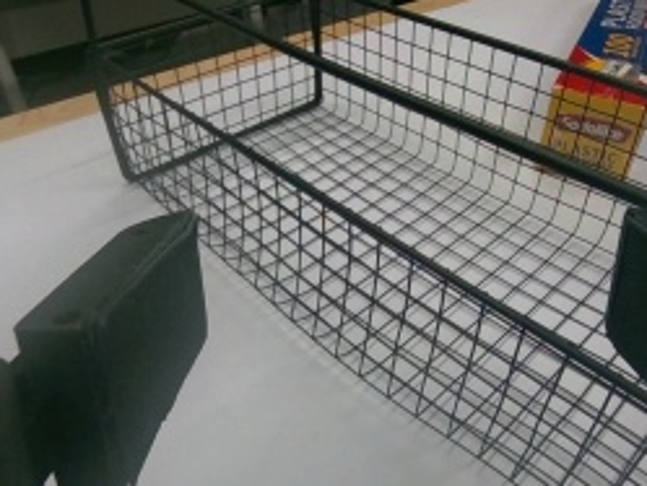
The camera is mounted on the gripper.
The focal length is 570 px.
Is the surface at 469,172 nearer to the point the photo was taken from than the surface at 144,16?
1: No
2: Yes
2
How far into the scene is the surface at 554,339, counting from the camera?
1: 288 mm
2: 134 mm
2
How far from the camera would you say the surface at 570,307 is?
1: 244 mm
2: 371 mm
1
